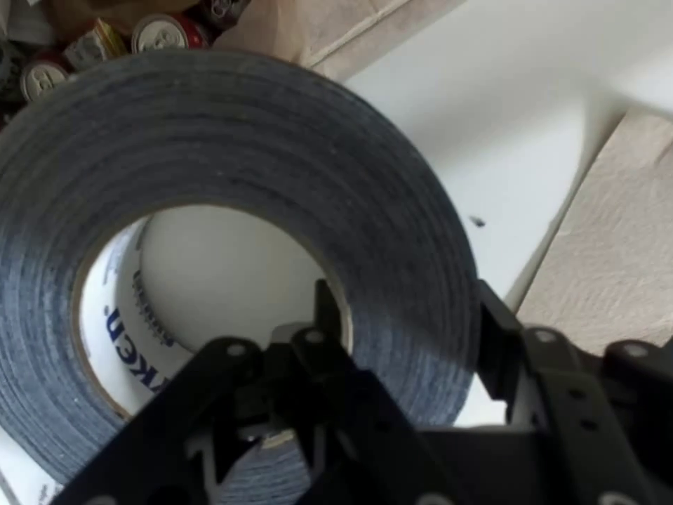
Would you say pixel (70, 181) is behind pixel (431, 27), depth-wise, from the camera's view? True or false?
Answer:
False
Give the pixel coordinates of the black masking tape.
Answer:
(188, 133)
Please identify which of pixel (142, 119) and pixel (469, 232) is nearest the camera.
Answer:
Between pixel (142, 119) and pixel (469, 232), the one that comes first in depth is pixel (142, 119).
